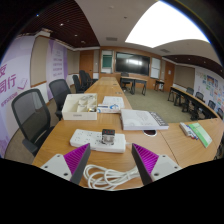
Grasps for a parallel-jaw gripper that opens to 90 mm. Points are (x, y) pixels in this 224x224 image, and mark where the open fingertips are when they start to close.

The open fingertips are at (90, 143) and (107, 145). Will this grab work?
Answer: No

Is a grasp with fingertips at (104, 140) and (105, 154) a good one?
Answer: No

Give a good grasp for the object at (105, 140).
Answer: [[100, 136], [115, 138]]

